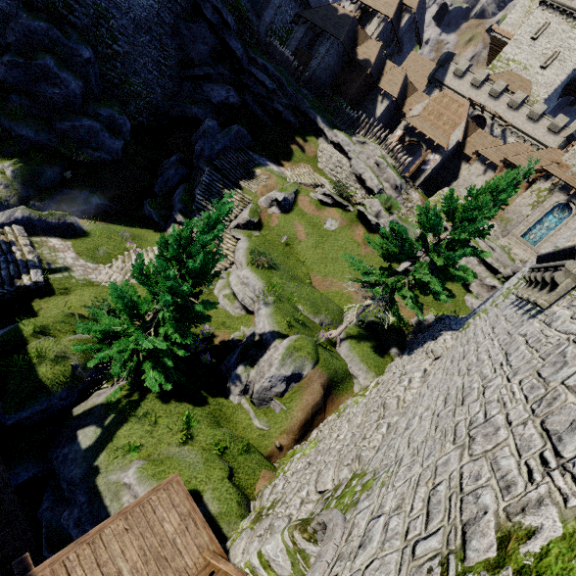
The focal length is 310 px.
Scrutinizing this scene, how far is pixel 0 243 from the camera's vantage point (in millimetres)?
14604

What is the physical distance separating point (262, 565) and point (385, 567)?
4.83 m

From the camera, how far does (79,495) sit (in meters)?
9.01

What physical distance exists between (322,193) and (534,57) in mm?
46202

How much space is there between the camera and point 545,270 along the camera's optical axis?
8.08 m

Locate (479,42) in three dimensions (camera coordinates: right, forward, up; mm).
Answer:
(47694, 80798, 61185)

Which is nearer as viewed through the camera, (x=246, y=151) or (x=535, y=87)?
(x=246, y=151)

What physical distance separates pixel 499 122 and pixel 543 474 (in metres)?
55.6

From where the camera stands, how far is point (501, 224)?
89.5ft

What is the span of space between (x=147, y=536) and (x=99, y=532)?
1.01 metres

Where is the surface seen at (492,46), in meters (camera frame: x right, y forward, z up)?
(32.38, 51.46, 38.33)

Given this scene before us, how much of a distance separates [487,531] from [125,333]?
11.4 meters

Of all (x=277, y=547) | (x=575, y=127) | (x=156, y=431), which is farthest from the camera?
(x=575, y=127)

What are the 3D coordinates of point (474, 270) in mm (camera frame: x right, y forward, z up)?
(15492, 26435, 1409)

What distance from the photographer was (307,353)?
1245cm

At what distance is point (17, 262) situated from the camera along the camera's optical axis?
14.3 m

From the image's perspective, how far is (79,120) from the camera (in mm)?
21208

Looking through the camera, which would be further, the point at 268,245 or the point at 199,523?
the point at 268,245

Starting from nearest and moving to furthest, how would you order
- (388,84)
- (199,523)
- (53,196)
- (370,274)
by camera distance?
(199,523)
(370,274)
(53,196)
(388,84)

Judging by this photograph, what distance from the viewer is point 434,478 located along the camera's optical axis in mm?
4020

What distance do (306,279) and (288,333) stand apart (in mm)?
8028

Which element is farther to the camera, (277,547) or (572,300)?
(277,547)

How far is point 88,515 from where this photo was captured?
8.65 meters
